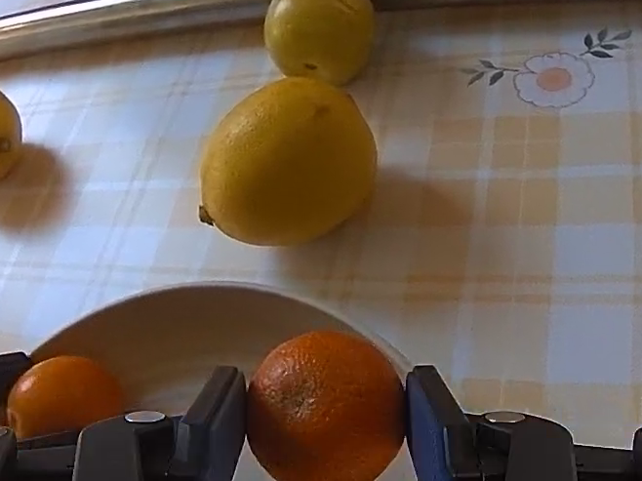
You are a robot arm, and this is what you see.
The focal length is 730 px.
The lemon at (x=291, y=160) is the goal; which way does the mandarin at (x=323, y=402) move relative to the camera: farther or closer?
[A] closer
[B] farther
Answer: B
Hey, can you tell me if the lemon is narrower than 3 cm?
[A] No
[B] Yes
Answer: A
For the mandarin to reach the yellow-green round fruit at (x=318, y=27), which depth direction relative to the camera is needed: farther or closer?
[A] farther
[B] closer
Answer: A
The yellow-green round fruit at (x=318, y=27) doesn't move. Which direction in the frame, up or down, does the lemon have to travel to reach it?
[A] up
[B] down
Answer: A
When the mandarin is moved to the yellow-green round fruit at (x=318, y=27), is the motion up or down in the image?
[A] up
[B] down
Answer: A
